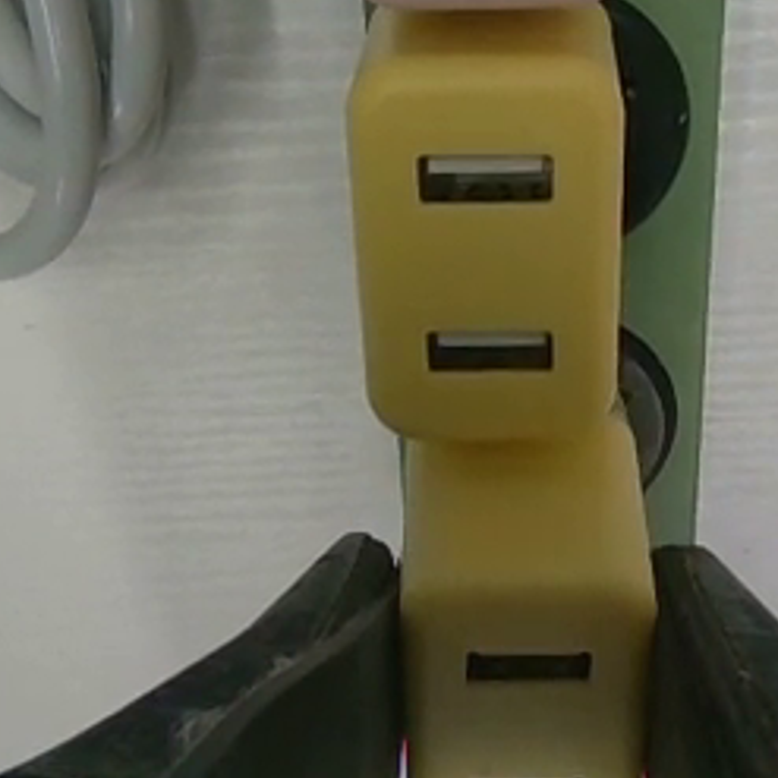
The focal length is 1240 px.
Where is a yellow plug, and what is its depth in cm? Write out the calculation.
Location: (486, 114)
Edges: (356, 226), (617, 222)
Span in the image = sqrt((617 - 356)^2 + (226 - 222)^2) = 261 px
Actual span: about 2.5 cm
Distance = focal length * actual span / span in the image = 1240 * 2.5 / 261 = 11.9 cm
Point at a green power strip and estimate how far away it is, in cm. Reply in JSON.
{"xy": [669, 1], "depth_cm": 15.3}
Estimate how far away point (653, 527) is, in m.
0.189
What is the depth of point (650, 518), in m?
0.188
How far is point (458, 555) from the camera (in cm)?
12.3
